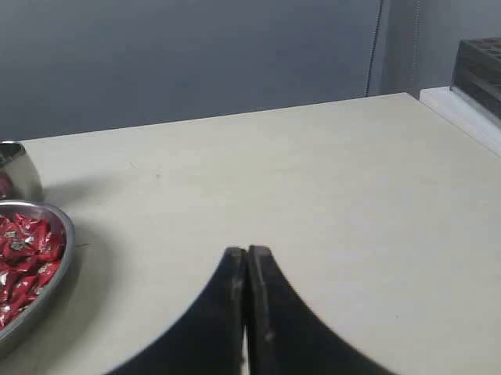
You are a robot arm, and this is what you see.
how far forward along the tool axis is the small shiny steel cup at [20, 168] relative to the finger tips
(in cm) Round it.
33
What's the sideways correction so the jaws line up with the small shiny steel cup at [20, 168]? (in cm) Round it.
left: 26
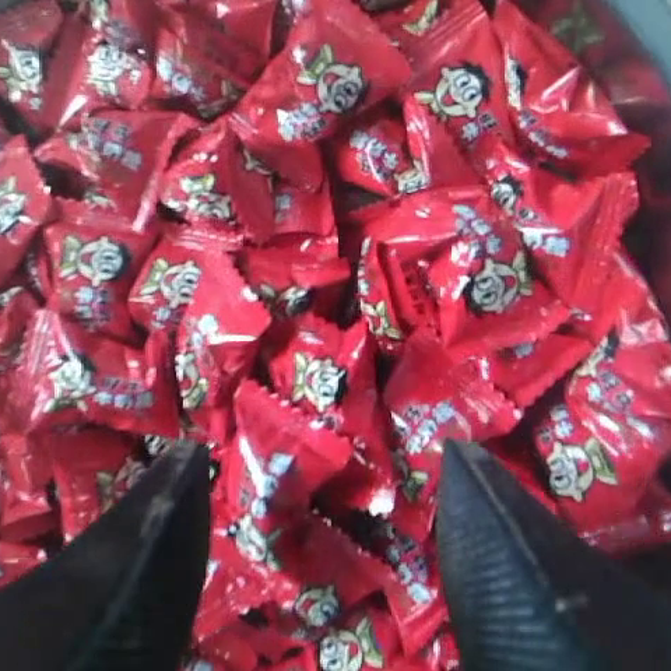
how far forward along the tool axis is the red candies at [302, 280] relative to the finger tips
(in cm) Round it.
6
